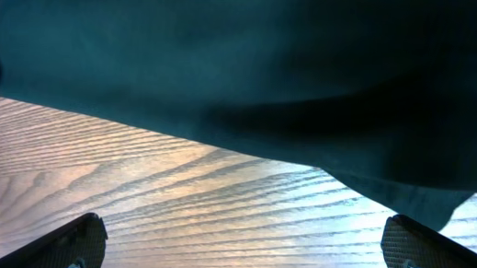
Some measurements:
- the dark fabric at <343, 64> separation from fingertips: 8 cm
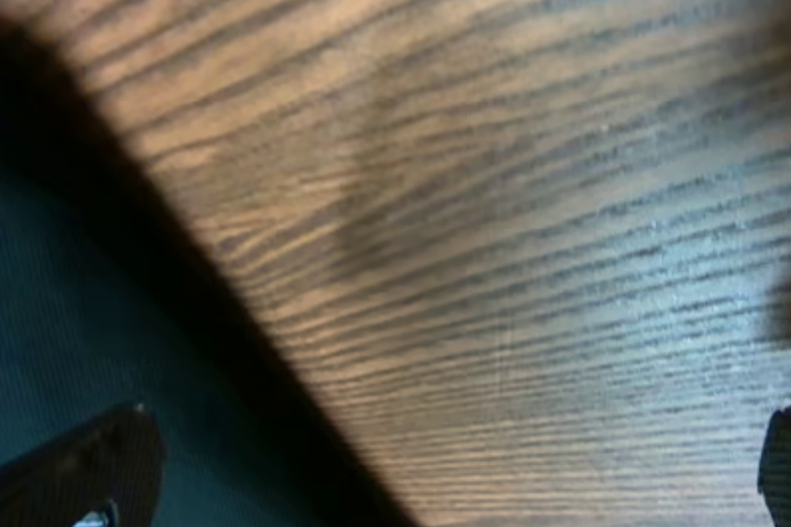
- the dark fabric at <14, 315> separation from fingertips: 11 cm
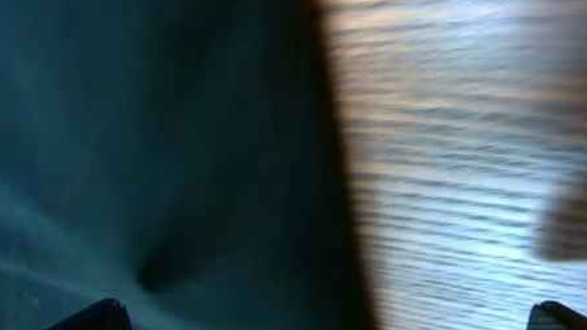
- the dark fabric at <126, 176> separation from fingertips: 10 cm
